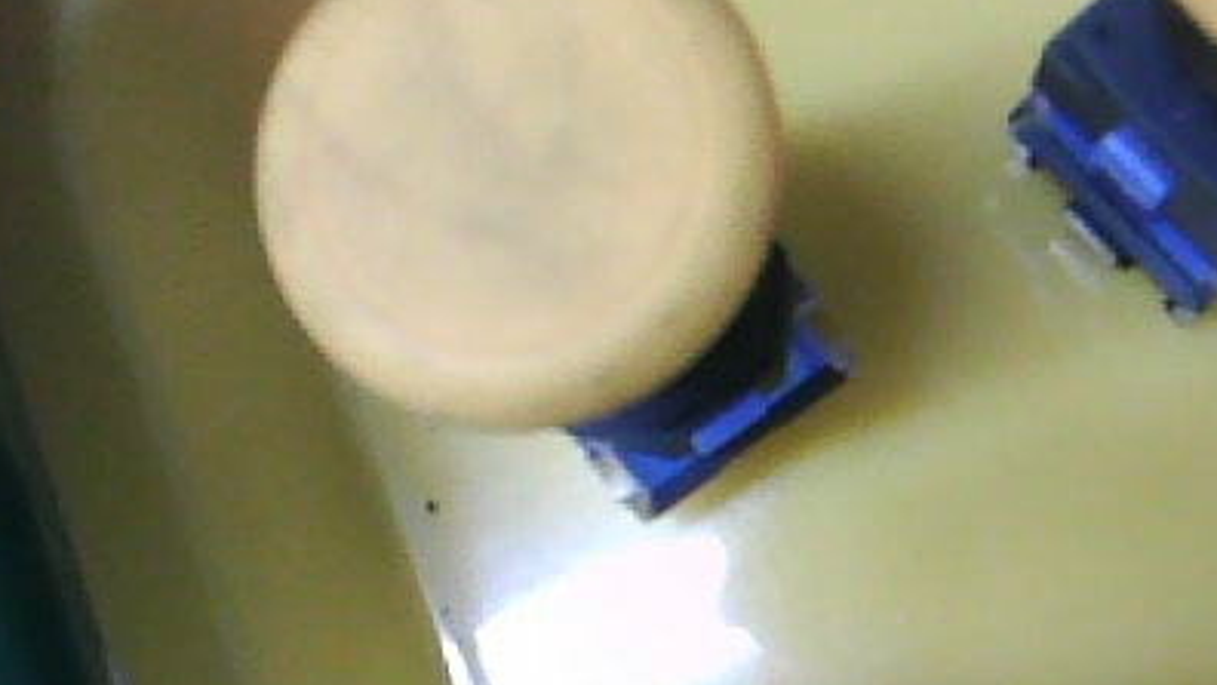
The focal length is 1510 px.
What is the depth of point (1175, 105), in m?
0.139
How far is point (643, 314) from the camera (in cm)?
10.5
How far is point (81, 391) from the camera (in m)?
0.158
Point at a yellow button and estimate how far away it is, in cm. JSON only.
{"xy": [520, 136], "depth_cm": 10.7}
